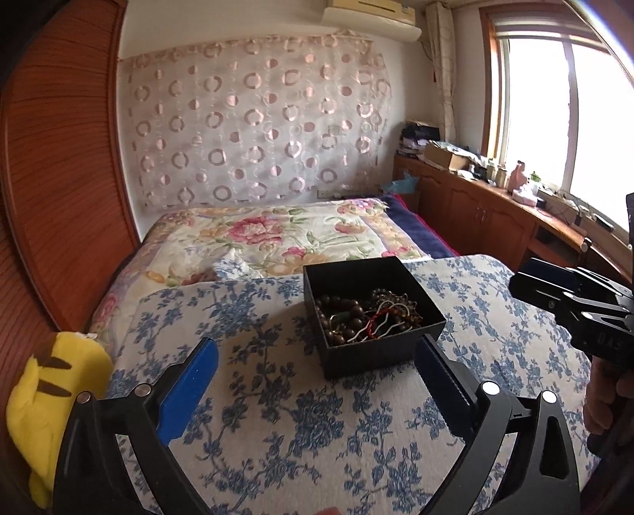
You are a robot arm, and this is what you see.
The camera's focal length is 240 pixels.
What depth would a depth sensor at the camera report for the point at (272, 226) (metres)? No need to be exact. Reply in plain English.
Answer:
The distance from the camera to the point at (272, 226) comes out to 1.2 m.
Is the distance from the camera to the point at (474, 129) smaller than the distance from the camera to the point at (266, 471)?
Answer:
No
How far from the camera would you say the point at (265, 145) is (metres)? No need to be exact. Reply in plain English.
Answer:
The estimated depth of the point at (265, 145) from the camera is 1.8 m.
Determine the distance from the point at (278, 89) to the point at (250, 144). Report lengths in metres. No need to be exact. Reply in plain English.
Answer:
The Euclidean distance from the point at (278, 89) to the point at (250, 144) measures 0.5 m.
